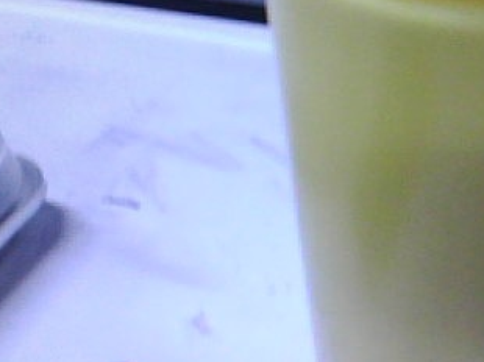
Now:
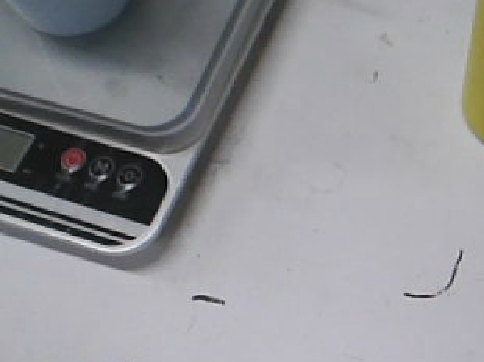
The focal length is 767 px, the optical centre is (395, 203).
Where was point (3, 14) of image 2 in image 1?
out of view
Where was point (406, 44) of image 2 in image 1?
[238, 333]
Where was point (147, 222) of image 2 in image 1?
out of view
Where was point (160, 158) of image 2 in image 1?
out of view
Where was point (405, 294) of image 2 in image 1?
out of view
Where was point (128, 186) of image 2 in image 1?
out of view
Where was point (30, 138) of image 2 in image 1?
out of view
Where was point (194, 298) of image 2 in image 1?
out of view
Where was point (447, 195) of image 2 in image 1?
out of view
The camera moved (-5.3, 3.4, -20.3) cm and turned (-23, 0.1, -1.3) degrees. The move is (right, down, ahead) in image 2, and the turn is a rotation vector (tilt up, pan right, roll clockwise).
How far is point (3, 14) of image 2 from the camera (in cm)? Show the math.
In image 1: out of view, so can't triangulate
Depth ≈ 38.4 cm
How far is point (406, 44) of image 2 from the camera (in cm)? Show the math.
In image 1: (238, 333)
Lens distortion: small
Corrected for the turn = (238, 333) rotated by (23, -0.1, 1.3) degrees = (235, 17)
Parallax in x = 235 - 406 = -171 px
Pixels from centre = 235 - 395 = -160 px
Depth = (focal length * move right - pixels from centre * move ahead) / parallax = (767 * (-5.3) - (-160) * (-20.3)) / (-171) = (-4065.1 - 3248) / (-171) = -7313.1 / (-171) = 42.8 cm
